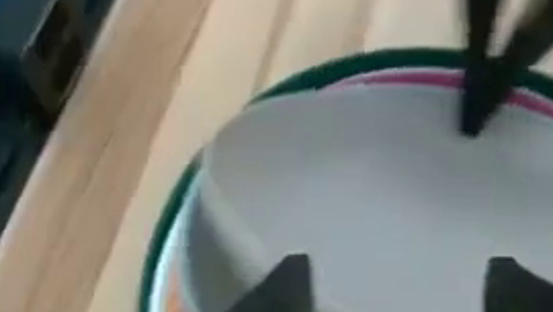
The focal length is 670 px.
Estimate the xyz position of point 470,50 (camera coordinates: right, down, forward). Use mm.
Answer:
(81, -44, 272)

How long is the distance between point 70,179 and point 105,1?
0.359 feet

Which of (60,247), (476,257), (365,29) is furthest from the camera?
(365,29)

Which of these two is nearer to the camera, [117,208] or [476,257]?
[476,257]

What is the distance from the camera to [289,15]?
1.248 ft

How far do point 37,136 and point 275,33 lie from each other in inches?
5.32

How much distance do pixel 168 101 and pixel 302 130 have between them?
0.366ft

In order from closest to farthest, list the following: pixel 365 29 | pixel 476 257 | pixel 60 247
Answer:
1. pixel 476 257
2. pixel 60 247
3. pixel 365 29

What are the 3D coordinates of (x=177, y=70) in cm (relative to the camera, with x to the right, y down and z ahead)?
(-5.2, -4.5, 36.3)

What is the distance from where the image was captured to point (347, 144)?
10.75 inches

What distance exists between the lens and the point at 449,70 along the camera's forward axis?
0.318m

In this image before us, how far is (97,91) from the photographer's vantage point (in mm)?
357

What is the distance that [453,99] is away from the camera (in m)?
0.300

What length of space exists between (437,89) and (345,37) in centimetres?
8.7

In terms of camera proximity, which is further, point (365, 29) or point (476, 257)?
point (365, 29)

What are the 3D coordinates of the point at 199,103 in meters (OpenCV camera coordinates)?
(-0.039, -0.027, 0.353)

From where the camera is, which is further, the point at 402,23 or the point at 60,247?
the point at 402,23

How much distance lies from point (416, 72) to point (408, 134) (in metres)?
0.044

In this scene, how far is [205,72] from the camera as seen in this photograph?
14.27 inches

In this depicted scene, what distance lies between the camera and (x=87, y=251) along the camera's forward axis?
0.317 meters

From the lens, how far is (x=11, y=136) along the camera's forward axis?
13.53 inches

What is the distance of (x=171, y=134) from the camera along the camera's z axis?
0.345 m

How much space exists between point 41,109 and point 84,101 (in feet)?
0.086
